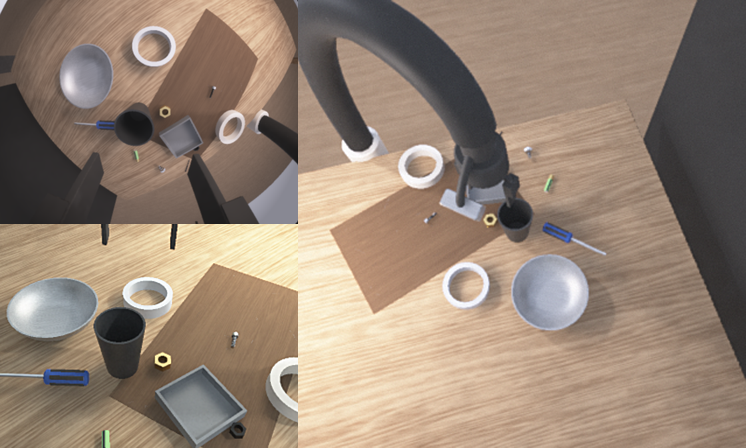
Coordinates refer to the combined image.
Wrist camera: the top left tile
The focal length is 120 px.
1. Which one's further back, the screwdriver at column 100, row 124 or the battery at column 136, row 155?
The battery is more distant.
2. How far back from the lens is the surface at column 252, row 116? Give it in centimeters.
Depth: 29.6 cm.
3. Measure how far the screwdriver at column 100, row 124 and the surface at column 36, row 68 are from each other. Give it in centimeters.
Somewhere around 33.3 cm.
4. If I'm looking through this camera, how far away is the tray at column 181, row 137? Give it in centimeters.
I'd estimate 31.4 cm.
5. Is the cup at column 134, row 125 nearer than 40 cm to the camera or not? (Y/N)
Y.
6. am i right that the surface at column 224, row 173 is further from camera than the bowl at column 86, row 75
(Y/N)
Y.
